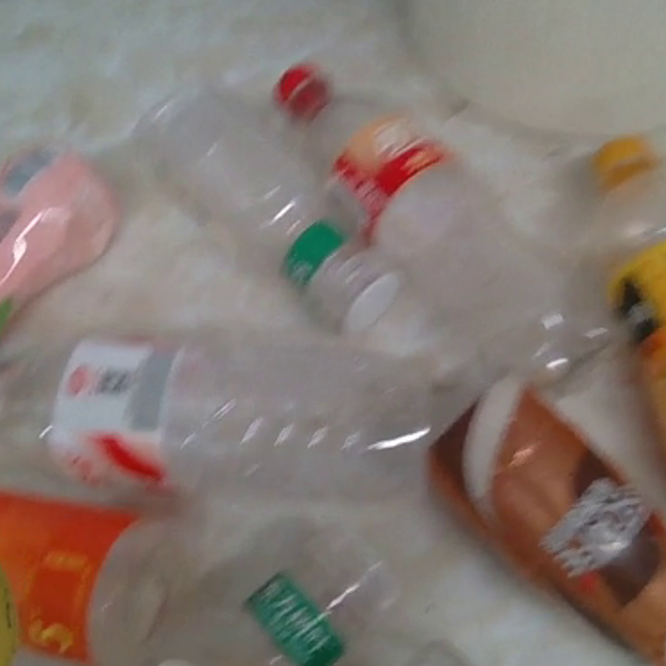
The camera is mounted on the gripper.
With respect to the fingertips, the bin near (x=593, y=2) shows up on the right side of the frame.
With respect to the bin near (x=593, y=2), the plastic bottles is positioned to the left in the frame.
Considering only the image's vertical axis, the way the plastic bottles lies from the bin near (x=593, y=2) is down.
